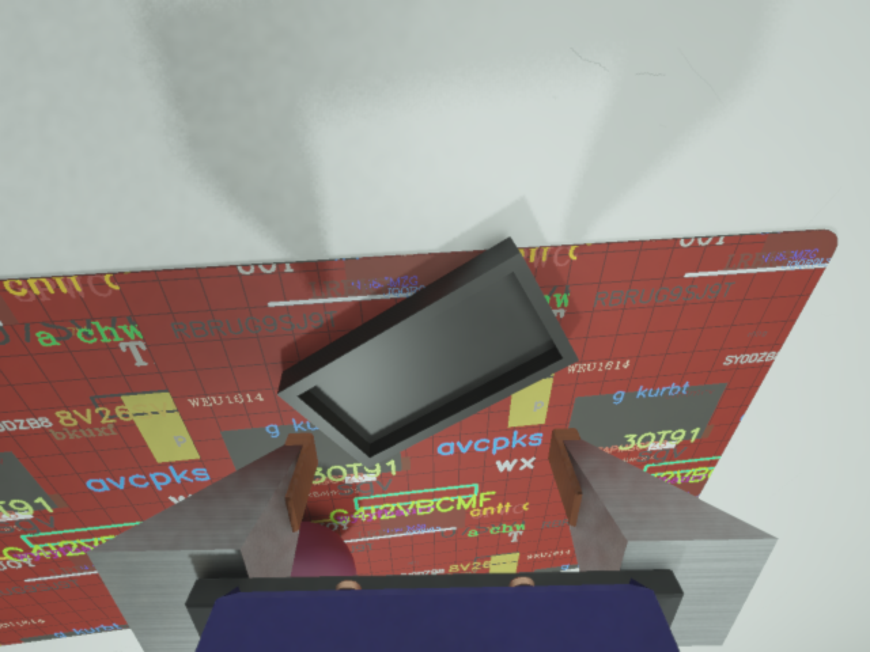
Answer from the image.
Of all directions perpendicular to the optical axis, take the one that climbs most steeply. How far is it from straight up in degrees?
54 deg.
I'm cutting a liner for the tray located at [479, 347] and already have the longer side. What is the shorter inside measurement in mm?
46 millimeters.
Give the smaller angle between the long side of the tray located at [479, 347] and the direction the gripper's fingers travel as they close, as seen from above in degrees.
31 deg.
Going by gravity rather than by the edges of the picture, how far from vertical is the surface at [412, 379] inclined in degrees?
90 deg.
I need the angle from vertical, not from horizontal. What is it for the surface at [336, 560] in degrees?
1 deg.
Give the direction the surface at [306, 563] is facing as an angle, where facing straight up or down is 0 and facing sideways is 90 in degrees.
82 deg.
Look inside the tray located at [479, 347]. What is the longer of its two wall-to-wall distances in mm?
92 millimeters.
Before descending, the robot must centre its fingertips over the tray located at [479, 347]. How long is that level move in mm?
4 millimeters.
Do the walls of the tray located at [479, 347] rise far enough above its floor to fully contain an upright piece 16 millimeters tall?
No.
